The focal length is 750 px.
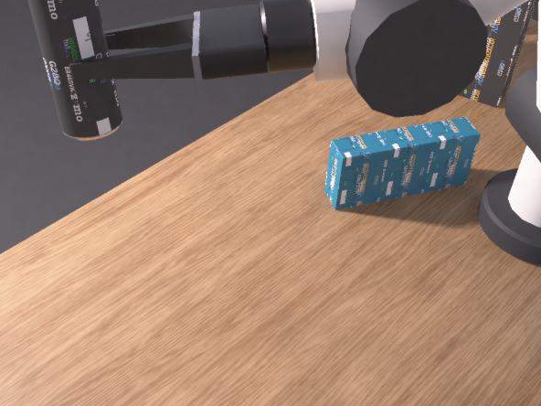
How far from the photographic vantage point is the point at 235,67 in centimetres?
58.3

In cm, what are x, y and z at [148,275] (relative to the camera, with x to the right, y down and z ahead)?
(-13.7, 8.1, 83.8)

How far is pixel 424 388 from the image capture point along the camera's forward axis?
2.458 ft

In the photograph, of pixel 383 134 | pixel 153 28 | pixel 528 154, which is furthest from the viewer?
pixel 383 134

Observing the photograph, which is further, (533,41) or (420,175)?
(533,41)

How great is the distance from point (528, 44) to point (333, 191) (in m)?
0.534

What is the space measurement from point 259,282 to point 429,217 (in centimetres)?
23.8

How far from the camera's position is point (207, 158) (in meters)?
0.989

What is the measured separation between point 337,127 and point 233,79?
1.181 meters

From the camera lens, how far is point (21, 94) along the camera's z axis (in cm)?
208.2

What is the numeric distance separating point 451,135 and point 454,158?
35 millimetres

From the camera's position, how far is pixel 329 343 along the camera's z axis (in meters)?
0.783

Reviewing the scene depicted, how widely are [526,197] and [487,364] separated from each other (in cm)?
20.8

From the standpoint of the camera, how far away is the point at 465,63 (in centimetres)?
59.6

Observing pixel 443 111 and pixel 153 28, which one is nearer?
pixel 153 28

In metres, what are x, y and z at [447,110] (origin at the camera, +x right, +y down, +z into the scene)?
(0.259, -0.136, 1.094)

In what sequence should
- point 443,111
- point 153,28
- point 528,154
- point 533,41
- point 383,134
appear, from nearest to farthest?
point 153,28 < point 528,154 < point 383,134 < point 443,111 < point 533,41

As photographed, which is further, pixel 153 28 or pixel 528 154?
pixel 528 154

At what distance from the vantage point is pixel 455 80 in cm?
60.5

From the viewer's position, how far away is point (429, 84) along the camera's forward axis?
0.602 metres

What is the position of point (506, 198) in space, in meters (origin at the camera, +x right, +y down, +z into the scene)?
(0.286, -0.005, 0.907)

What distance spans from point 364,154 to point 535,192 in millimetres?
198

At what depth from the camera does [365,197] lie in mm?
930
